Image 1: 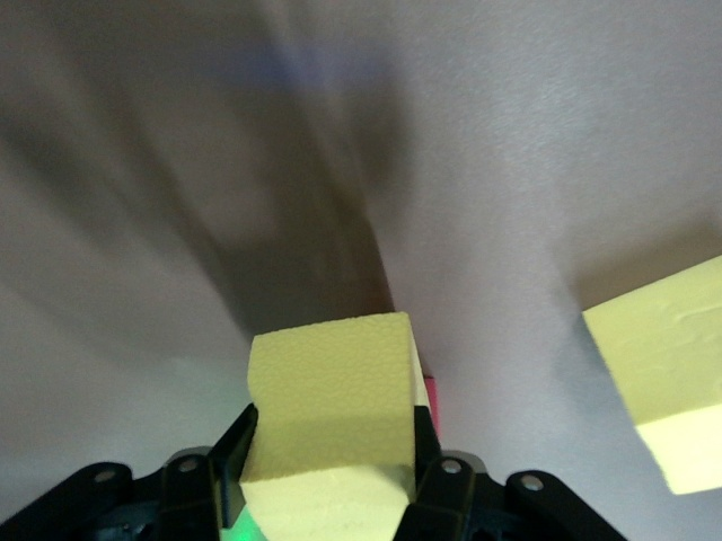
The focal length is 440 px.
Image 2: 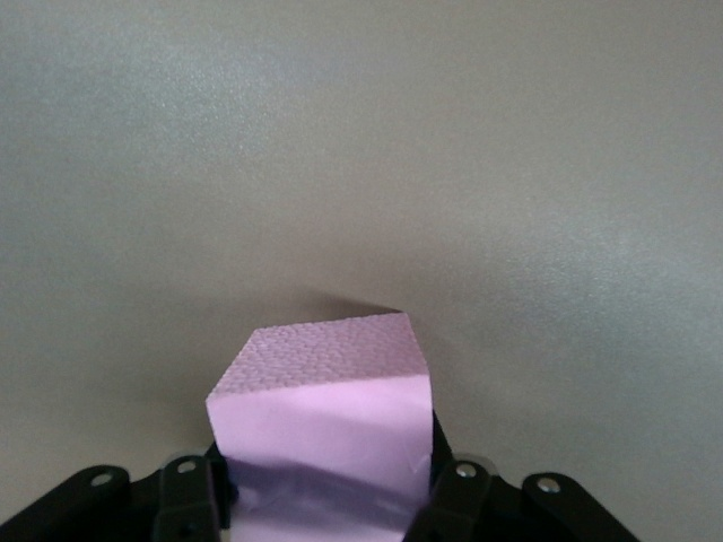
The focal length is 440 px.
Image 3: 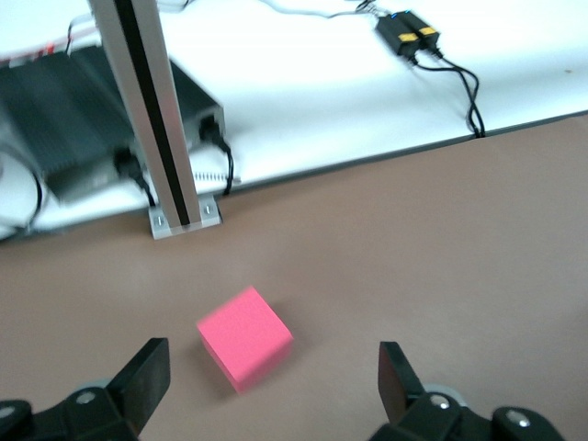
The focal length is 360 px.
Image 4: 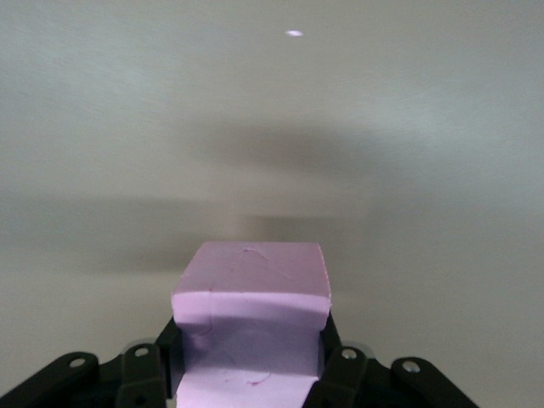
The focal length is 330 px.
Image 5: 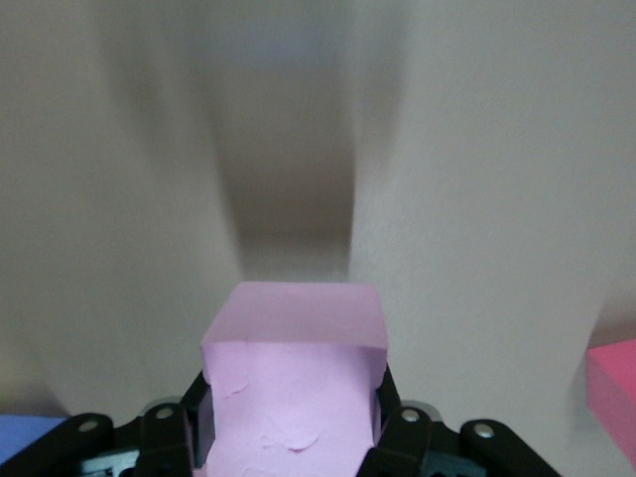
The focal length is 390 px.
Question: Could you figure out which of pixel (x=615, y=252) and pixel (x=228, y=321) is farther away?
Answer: pixel (x=615, y=252)

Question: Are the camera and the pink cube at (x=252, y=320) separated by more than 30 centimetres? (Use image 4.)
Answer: No.

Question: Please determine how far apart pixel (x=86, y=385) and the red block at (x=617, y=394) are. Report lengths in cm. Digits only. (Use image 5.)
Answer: 36.6

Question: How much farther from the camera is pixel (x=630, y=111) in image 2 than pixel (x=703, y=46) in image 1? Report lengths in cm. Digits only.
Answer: 3.0

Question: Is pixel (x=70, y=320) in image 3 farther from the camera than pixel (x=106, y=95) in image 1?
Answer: Yes.

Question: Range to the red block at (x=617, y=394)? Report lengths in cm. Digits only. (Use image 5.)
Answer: 24.0

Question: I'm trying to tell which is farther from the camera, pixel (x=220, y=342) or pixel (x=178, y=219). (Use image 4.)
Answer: pixel (x=178, y=219)

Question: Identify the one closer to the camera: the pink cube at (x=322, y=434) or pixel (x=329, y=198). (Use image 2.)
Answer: pink cube at (x=322, y=434)

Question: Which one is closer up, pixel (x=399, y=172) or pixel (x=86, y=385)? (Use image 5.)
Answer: pixel (x=399, y=172)

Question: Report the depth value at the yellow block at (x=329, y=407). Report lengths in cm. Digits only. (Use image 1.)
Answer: 13.1

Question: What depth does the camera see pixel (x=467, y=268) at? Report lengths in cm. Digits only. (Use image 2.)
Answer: 16.9

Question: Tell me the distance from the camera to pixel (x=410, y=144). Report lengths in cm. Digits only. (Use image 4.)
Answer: 27.7

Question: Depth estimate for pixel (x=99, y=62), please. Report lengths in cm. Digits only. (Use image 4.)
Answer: 22.5

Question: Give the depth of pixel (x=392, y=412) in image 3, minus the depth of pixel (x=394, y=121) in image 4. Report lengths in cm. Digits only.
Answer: -14.4

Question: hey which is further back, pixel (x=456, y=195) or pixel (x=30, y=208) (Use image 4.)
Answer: pixel (x=456, y=195)

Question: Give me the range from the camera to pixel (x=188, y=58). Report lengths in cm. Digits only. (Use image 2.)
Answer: 15.5

